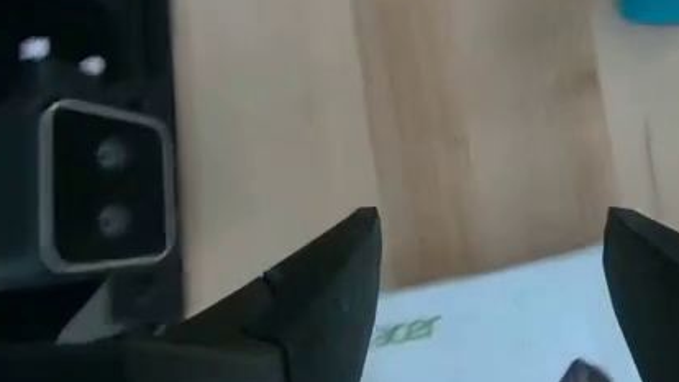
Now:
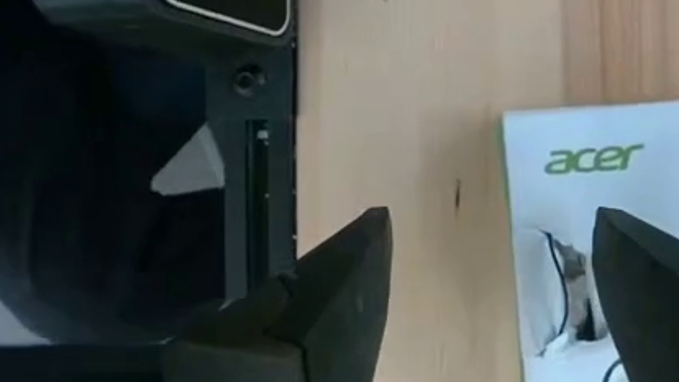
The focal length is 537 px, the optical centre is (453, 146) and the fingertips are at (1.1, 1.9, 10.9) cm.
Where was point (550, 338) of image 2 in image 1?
out of view
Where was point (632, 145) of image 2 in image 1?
[432, 317]
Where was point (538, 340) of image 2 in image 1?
out of view
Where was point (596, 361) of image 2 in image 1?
out of view
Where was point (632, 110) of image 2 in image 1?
[431, 290]
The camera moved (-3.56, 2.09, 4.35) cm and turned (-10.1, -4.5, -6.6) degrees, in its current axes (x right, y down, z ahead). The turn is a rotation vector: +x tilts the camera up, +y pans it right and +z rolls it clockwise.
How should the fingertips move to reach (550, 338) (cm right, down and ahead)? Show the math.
Same point in image 1: out of view, so can't triangulate
Estimated depth ~ 11.9 cm
Right of the camera = (x - centre x) * depth / focal length = (550 - 453) * 11.9 / 537 = 2.1 cm
Down from the camera = (y - centre y) * depth / focal length = (338 - 146) * 11.9 / 537 = 4.3 cm
Offset = (right, down, depth) - fingertips = (2.1, 4.3, 11.9) - (1.1, 1.9, 10.9) = (1.0, 2.4, 1.0) cm
Between the fingers? no
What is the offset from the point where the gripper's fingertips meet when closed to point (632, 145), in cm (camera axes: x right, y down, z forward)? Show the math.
Same point in image 1: (432, 317)
Lens distortion: small
With the camera's turn undone = (432, 317) rotated by (10.1, 4.5, 6.6) degrees = (461, 216)
Disparity in x = 461 - 632 = -171 px
Pixels from centre = 461 - 453 = 8 px
Depth = (focal length * move right - pixels from centre * move ahead) / disparity = (537 * (-3.56) - 8 * 4.35) / (-171) = (-1911.72 - 34.8) / (-171) = -1946.52 / (-171) = 11.4 cm
Right of the camera = (x - centre x) * depth / focal length = (632 - 453) * 11.4 / 537 = 3.8 cm
Down from the camera = (y - centre y) * depth / focal length = (145 - 146) * 11.4 / 537 = 0.0 cm
Offset = (right, down, depth) - fingertips = (3.8, 0.0, 11.4) - (1.1, 1.9, 10.9) = (2.7, -1.9, 0.5) cm
Between the fingers? maybe
